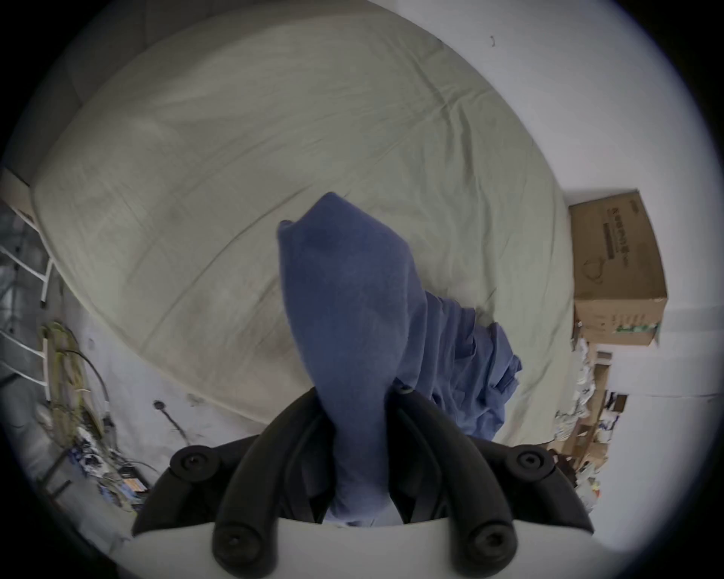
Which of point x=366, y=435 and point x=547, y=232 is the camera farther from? Point x=547, y=232
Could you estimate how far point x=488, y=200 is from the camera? 315 mm
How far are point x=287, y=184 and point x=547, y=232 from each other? 688 mm
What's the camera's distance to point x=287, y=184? 178 mm
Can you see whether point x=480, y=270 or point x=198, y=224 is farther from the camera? Point x=480, y=270
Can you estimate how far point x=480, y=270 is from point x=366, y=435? 286 mm
